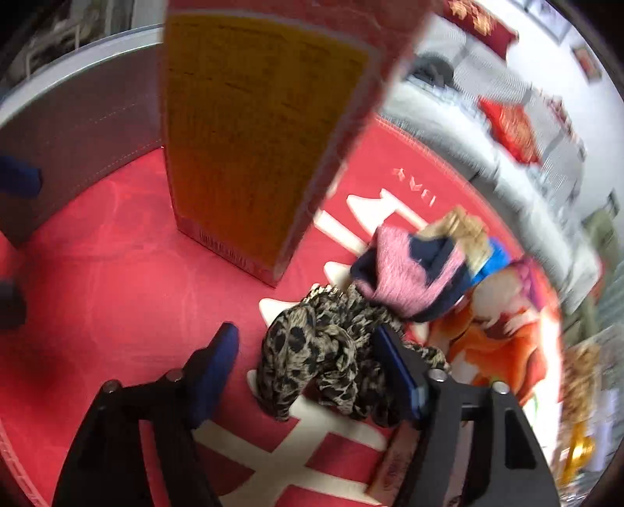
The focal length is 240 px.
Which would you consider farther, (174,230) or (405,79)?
(405,79)

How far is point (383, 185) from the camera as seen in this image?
234 millimetres

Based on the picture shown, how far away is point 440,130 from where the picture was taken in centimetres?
70.6

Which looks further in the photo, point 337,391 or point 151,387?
point 337,391

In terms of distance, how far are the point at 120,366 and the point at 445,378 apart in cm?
15.6

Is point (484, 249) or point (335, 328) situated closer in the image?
point (335, 328)

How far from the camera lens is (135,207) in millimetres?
138

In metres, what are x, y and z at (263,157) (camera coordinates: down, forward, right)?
(-0.038, 0.078, -0.015)

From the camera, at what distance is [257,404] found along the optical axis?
0.365 ft

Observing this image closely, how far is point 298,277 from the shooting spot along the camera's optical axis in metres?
0.154

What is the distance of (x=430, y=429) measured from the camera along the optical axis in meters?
0.049

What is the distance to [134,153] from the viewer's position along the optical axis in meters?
0.149

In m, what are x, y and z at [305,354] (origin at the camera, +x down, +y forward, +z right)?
(0.037, 0.095, 0.000)

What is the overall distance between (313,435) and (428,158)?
0.398 m

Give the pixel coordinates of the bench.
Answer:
[98,280]

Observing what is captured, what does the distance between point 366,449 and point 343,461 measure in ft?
0.055

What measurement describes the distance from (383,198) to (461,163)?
0.841 metres

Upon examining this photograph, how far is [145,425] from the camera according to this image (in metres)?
0.084

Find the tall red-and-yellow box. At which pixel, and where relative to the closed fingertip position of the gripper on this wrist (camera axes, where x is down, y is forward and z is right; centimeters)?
(254,136), offset (-8.1, -5.8, -1.8)

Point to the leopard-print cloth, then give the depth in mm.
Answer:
(323, 363), 100 mm
